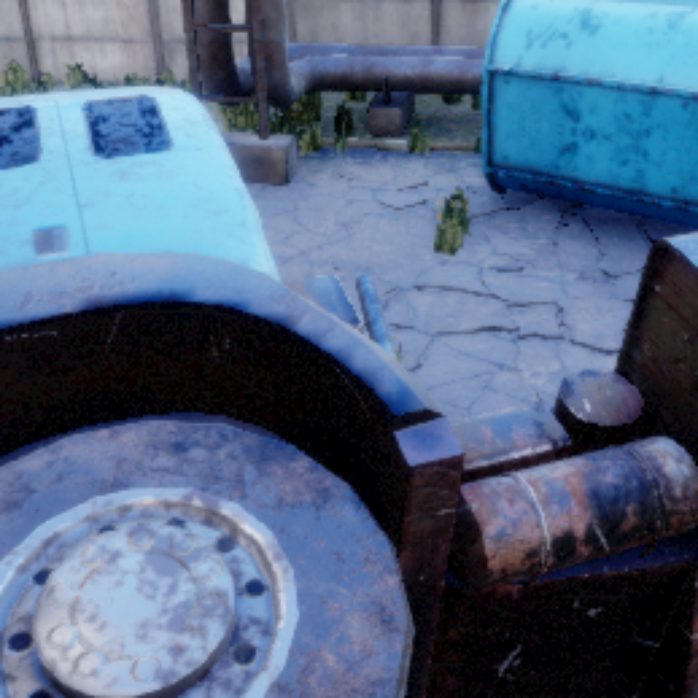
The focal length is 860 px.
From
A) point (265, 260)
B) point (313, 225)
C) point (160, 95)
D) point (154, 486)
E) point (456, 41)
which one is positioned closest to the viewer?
point (154, 486)

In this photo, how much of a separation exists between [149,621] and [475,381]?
6159mm

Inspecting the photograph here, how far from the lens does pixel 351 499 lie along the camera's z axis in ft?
7.60

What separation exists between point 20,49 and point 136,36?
8.96ft

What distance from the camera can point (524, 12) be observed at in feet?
33.9

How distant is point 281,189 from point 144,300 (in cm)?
996

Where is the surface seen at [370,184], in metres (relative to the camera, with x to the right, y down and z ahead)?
(0.33, -2.45, 12.56)

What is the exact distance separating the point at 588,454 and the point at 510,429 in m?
0.28

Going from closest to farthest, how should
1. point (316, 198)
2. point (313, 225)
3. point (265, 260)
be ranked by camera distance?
point (265, 260) → point (313, 225) → point (316, 198)

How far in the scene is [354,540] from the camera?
222cm

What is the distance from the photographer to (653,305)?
3160mm

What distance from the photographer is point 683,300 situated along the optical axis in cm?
299

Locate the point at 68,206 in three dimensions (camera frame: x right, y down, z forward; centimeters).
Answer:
(-106, -55, 325)

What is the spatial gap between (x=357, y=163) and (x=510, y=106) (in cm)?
349

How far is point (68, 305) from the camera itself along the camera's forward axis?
2688 mm

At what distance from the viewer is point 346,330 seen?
8.67 feet

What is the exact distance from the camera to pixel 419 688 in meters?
3.13

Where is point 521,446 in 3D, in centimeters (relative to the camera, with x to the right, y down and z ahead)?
(60, 33, 300)

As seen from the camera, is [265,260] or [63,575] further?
[265,260]

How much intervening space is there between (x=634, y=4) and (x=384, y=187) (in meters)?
4.19

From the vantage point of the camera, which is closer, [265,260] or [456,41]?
[265,260]

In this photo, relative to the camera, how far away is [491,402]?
7.62m
